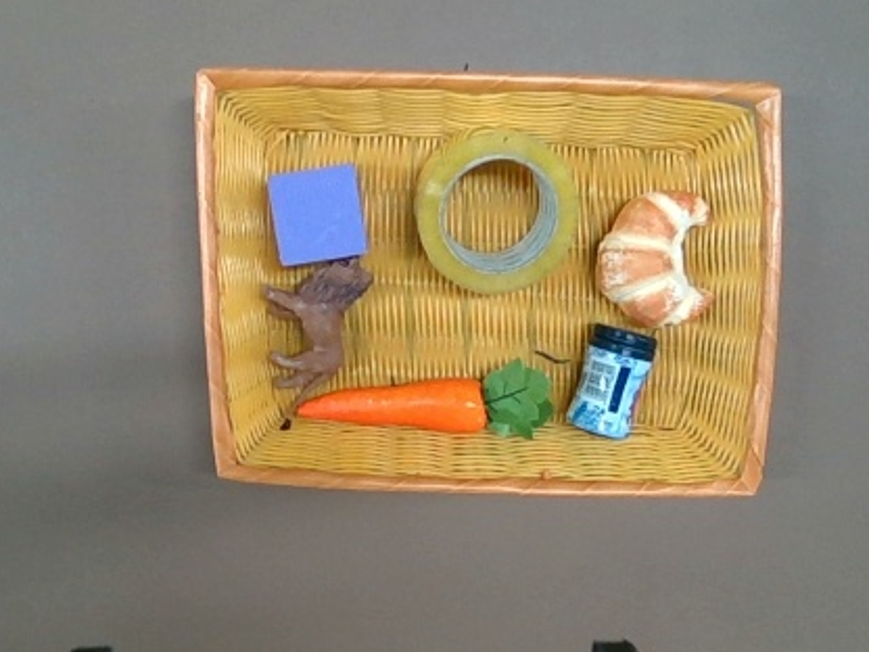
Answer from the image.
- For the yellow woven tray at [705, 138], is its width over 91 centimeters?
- No
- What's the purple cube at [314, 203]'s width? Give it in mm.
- 57 millimeters
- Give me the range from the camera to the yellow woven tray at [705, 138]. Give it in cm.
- 57.1 centimeters
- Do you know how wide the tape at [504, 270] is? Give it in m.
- 0.113 meters
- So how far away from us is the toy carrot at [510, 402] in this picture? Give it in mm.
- 599 millimeters
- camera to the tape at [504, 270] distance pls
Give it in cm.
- 58.5 centimeters
